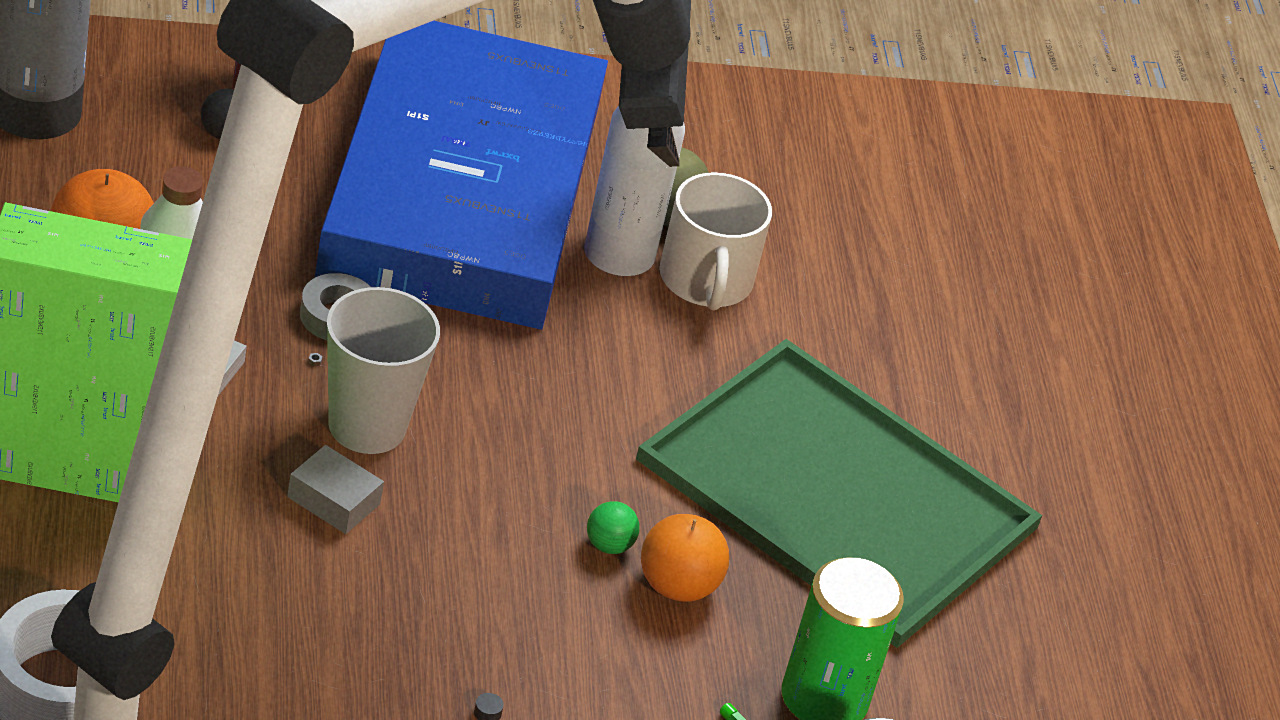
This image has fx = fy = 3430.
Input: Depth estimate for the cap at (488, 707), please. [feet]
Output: 8.0 ft
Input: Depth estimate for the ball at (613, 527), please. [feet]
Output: 8.4 ft
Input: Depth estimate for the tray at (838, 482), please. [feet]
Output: 8.8 ft
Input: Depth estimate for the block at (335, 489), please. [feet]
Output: 8.4 ft
